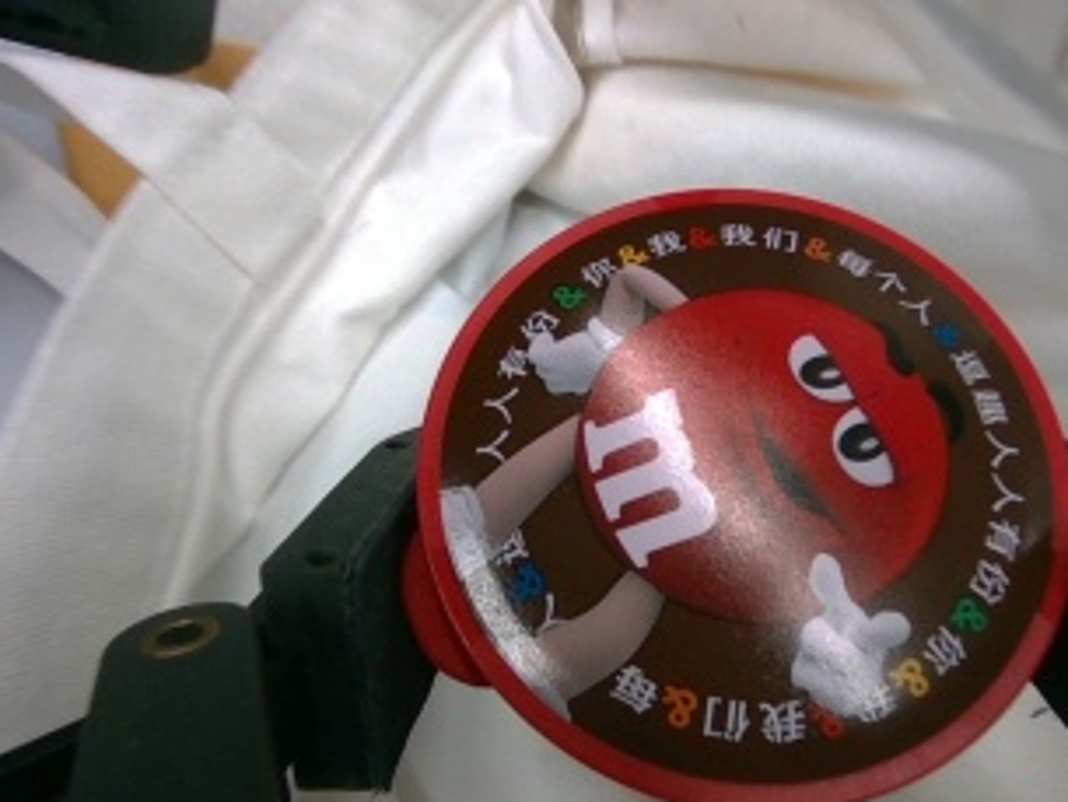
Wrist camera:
In this picture, how far from the camera is the white bag?
A: 0.044m
B: 0.081m
C: 0.024m
D: 0.147m
-> D: 0.147m
In this picture, how far from the camera is the round red candy tin?
A: 0.328m
B: 0.155m
C: 0.694m
D: 0.073m
-> D: 0.073m
Give your best guess for how wide the round red candy tin is.
A: 0.136m
B: 0.065m
-> B: 0.065m
